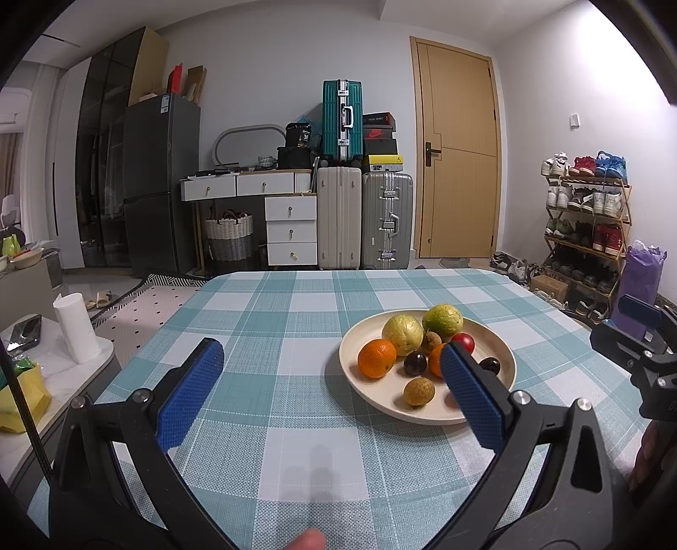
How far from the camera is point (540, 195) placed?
6.938 ft

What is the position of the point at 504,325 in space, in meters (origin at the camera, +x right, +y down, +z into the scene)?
(0.329, 0.116, 0.408)

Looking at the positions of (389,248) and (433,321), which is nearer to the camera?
(433,321)

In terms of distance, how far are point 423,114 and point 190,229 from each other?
8.515ft

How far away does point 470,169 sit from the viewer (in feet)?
8.243

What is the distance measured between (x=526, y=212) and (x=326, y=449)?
128.23 inches

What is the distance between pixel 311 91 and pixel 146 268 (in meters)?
2.358

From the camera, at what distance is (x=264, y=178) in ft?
6.261

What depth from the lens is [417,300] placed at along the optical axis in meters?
0.533

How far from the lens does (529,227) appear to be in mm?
2357

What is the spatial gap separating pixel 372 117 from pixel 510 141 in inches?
78.71

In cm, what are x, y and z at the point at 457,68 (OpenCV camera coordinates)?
(144.5, -228.6, 211.2)

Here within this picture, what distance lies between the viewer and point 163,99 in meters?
1.562

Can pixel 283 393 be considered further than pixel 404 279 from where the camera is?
No

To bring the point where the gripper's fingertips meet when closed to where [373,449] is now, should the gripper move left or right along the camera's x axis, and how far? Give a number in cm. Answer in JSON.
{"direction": "right", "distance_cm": 3.9}

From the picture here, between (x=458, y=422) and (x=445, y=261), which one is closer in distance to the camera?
(x=458, y=422)

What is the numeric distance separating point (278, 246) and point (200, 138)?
147.0cm

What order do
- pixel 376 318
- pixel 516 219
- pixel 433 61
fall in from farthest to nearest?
pixel 516 219, pixel 433 61, pixel 376 318

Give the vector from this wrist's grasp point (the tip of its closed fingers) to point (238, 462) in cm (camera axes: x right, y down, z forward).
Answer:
(-8.8, 14.9, 4.8)

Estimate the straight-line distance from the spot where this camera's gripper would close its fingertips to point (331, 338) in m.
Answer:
0.284

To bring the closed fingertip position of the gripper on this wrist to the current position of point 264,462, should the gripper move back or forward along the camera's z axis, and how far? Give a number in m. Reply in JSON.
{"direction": "forward", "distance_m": 0.053}

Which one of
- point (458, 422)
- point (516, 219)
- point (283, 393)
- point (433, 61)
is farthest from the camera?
point (516, 219)

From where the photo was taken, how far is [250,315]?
47.1cm

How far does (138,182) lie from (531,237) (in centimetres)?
413.7

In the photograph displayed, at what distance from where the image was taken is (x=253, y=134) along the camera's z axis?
2.190 m

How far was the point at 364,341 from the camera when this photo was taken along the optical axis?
373 millimetres

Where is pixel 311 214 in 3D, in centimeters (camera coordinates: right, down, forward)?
(-17.2, -40.2, 202.1)
